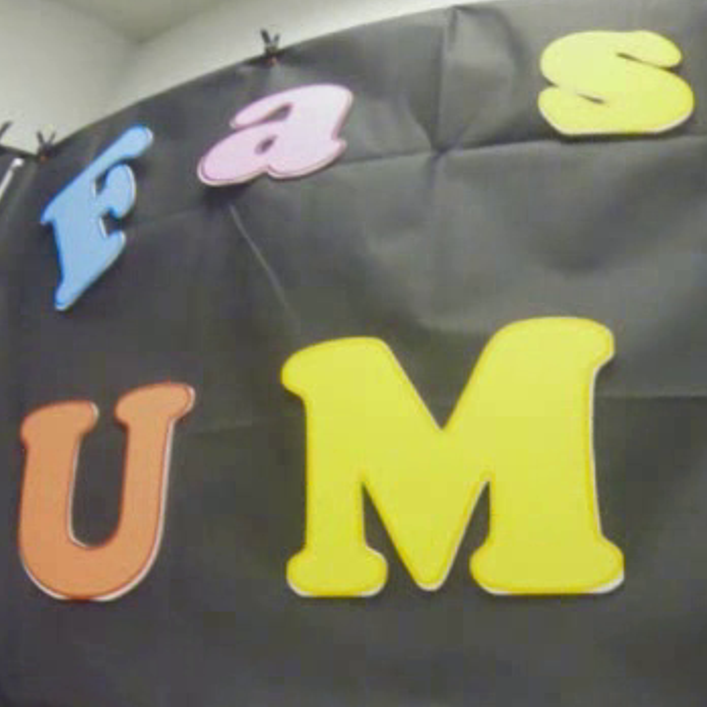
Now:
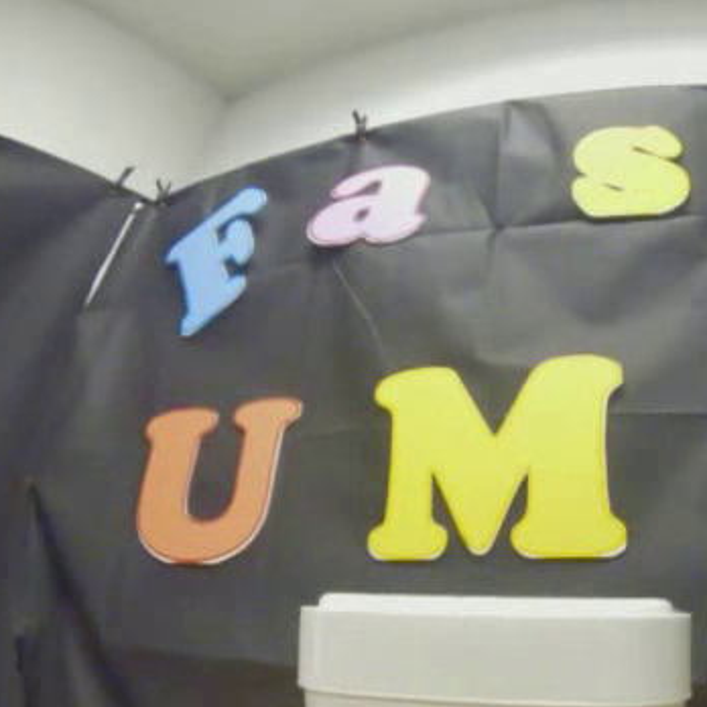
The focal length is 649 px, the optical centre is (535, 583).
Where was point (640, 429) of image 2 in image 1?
[638, 419]
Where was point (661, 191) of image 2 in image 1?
[656, 106]
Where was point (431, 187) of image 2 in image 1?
[354, 107]
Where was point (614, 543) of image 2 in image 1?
[607, 574]
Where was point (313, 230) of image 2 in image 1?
[206, 169]
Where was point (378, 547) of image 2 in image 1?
[300, 580]
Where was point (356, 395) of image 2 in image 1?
[260, 376]
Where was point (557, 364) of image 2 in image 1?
[524, 330]
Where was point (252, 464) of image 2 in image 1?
[140, 471]
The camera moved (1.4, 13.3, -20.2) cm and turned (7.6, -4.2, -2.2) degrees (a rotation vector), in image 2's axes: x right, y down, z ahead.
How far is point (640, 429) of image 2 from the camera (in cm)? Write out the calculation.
In image 1: (638, 419)
Lens distortion: too large to triangulate
Estimated depth ≈ 81.9 cm
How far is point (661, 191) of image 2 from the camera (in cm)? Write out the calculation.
In image 1: (656, 106)
Lens distortion: too large to triangulate
Estimated depth ≈ 84.3 cm
